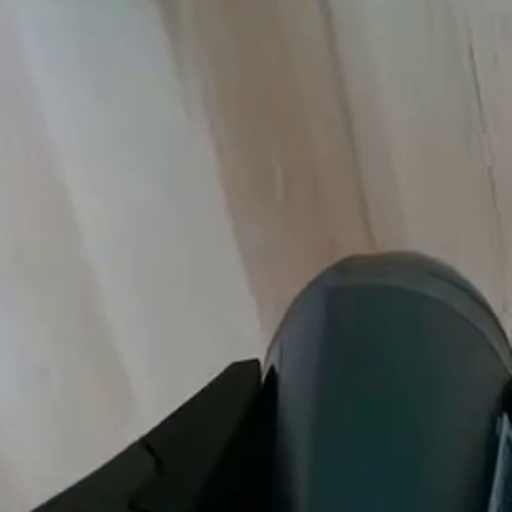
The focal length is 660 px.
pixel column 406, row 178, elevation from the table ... 0.0 inches
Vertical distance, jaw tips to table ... 2.4 inches
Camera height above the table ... 6.3 inches
